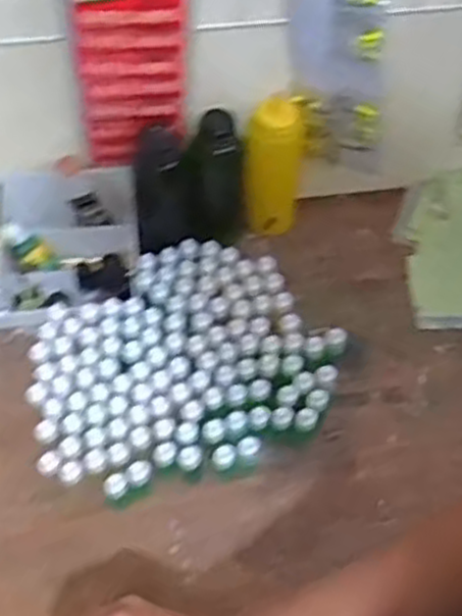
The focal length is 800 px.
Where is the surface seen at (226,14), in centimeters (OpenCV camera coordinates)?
(-0.4, -27.8, 73.9)

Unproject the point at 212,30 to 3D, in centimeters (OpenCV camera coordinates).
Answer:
(-1.8, -26.6, 74.8)

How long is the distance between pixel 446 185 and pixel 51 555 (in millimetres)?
600

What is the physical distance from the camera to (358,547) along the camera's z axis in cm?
79.8

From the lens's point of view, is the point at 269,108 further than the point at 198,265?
No

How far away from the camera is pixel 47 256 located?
922 millimetres

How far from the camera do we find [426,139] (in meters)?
0.910

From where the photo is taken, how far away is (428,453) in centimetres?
83.0

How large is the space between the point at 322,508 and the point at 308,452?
0.057m

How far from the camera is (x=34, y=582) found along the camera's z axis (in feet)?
2.519

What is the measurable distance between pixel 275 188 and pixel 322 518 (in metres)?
0.361

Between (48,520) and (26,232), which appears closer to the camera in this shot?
(48,520)

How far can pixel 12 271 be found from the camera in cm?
86.7

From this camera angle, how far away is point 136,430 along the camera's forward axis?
2.616 feet

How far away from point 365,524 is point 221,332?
0.237m

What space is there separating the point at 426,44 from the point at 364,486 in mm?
455

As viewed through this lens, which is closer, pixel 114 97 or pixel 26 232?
pixel 114 97

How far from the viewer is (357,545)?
799 millimetres

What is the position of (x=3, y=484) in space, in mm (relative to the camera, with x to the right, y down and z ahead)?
(-223, 172, 817)

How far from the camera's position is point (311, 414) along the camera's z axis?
2.628 ft

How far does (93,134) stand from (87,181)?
0.222 feet
